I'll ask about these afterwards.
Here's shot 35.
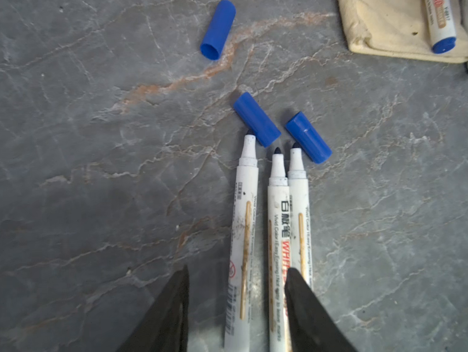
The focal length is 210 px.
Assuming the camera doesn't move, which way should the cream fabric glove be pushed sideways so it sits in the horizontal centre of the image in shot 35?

left

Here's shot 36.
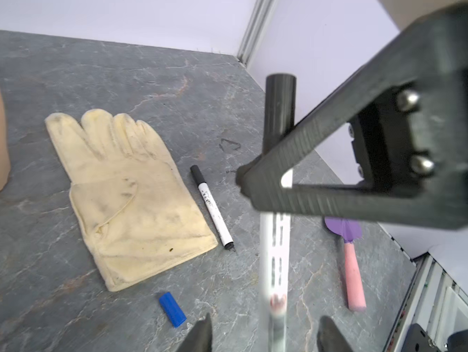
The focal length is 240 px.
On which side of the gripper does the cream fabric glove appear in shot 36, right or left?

left

